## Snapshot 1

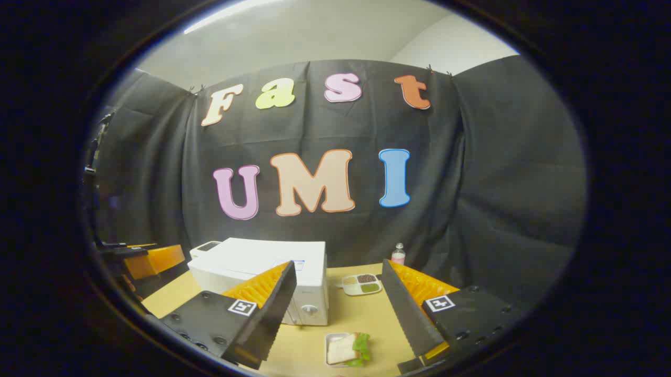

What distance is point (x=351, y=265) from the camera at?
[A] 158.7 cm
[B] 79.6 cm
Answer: [B]
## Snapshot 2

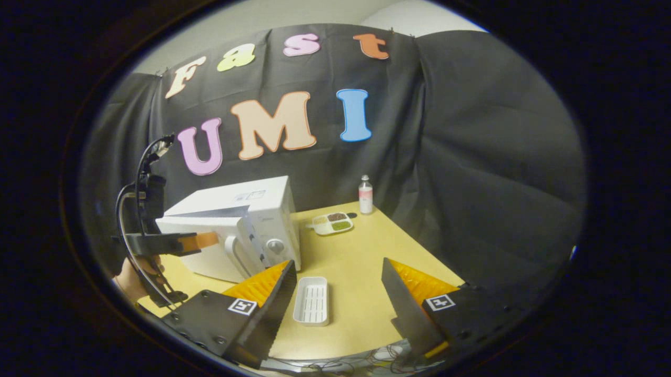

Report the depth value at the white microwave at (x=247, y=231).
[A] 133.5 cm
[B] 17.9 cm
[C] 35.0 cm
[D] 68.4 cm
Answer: [C]
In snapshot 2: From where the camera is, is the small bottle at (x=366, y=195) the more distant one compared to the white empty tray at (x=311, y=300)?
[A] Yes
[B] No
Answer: [A]
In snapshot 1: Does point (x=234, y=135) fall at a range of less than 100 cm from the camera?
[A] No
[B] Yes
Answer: [B]
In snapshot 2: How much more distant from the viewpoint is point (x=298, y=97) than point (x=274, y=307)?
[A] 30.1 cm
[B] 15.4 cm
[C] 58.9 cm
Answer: [C]
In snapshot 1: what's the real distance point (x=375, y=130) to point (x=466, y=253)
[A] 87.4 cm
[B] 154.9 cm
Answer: [A]
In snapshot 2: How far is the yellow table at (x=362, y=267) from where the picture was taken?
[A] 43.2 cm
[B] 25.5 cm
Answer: [A]
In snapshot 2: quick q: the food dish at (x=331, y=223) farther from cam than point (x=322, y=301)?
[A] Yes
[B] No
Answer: [A]
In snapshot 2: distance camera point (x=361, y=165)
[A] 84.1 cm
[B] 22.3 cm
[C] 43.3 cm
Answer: [A]
